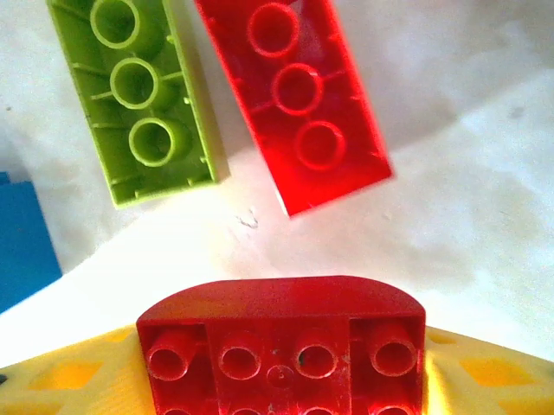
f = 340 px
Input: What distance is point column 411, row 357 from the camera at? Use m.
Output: roughly 0.071 m
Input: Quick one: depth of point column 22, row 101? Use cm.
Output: roughly 11.6 cm
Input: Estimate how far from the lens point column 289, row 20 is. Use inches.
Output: roughly 3.4 in
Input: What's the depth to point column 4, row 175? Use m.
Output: roughly 0.115 m
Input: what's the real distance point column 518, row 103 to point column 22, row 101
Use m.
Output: roughly 0.165 m
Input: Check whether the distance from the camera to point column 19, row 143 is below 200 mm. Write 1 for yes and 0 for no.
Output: 1
